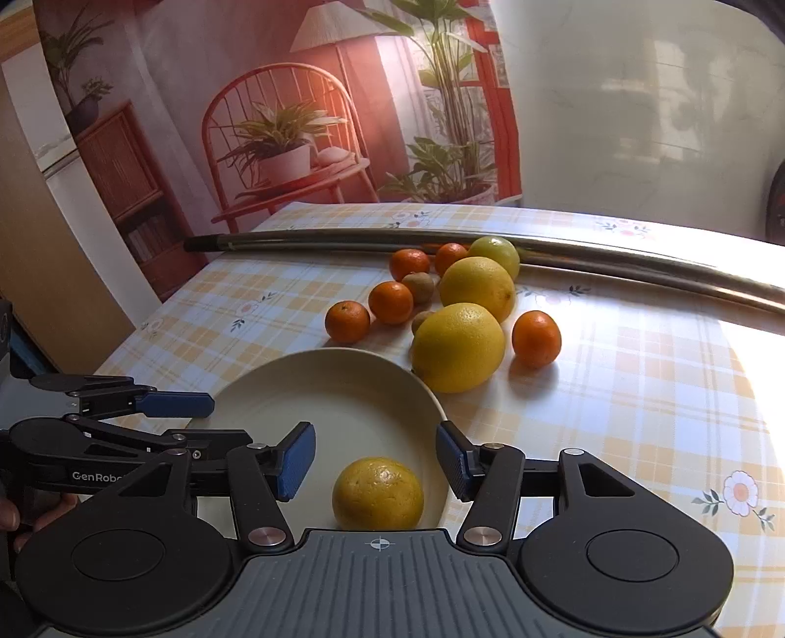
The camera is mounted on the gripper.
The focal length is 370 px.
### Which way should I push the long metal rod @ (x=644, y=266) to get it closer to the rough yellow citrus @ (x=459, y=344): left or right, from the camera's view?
Left

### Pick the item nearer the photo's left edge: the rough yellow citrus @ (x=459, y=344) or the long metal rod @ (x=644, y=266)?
The rough yellow citrus

